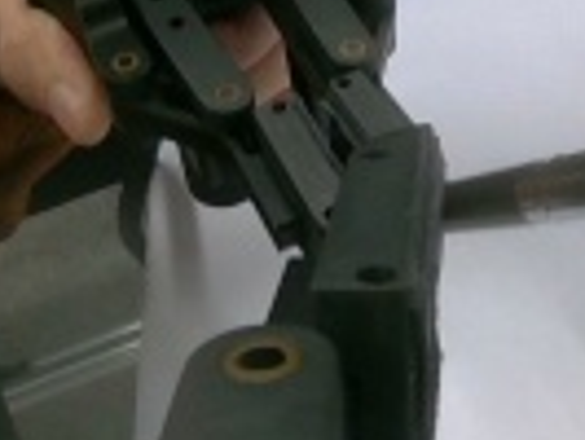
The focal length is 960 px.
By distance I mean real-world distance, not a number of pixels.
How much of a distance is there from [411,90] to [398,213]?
31.9 cm

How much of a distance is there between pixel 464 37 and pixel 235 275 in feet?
0.52

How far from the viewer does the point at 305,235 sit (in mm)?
175

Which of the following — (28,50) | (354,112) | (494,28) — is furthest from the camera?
(494,28)

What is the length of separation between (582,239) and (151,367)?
0.467 ft

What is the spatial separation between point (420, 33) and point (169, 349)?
19.9cm

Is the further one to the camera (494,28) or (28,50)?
(494,28)

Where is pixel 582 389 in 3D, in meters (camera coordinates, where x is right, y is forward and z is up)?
(0.076, 0.244, -0.044)

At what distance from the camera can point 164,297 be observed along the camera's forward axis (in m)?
0.35

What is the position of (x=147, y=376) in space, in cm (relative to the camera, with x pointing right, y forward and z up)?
(-4.4, 31.7, -4.9)

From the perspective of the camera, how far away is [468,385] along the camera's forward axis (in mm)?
260

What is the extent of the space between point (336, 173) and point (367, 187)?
0.08 meters

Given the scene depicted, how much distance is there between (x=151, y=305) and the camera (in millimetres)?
344

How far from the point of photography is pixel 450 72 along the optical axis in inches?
15.67

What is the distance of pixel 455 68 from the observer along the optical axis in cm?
39.8

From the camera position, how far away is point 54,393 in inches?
57.55

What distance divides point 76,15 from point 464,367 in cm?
13.9

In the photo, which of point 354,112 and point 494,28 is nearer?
point 354,112

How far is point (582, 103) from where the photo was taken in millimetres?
344

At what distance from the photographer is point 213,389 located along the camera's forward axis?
0.07m

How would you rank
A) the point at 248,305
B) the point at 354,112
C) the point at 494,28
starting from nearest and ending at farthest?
the point at 354,112
the point at 248,305
the point at 494,28

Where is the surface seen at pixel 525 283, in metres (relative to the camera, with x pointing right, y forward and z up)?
(0.070, 0.281, -0.019)
